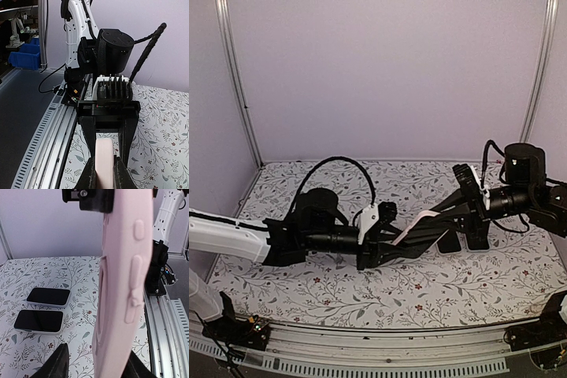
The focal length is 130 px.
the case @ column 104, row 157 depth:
8 cm.
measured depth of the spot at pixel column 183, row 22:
55 cm.
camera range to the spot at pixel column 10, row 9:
63 cm.
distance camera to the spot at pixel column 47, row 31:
68 cm.
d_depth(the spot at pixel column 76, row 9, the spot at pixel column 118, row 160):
24 cm.
